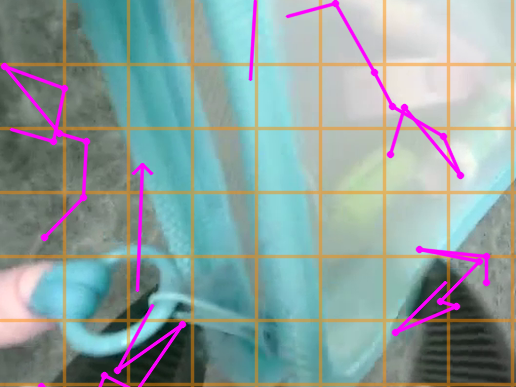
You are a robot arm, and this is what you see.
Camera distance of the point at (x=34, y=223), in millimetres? 145
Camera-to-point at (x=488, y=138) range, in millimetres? 216
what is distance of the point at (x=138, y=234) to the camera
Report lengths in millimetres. 157
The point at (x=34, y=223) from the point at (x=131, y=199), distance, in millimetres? 31
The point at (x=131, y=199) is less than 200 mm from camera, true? Yes
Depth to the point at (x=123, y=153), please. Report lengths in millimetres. 155
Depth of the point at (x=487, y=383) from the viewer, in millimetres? 78
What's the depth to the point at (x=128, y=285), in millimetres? 156
